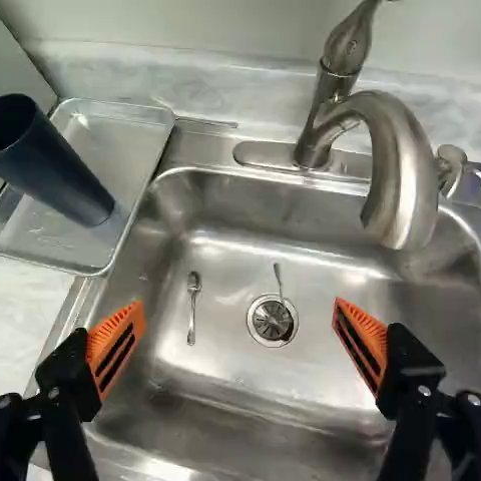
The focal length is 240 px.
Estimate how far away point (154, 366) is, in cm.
49.8
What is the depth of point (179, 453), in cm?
30.2
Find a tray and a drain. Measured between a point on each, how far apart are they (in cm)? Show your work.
Tray: at (119, 139), depth: about 45.5 cm
Drain: at (273, 325), depth: about 53.9 cm
Difference in the image plane: about 48.5 cm
Depth difference = 53.9 - 45.5 = 8.4 cm
Straight-line distance = sqrt(difference in the image plane^2 + depth difference^2) = sqrt(48.5^2 + 8.4^2) = 49.2 cm
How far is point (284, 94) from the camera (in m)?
0.402
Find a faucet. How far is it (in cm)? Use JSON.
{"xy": [400, 207], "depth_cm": 17.0}
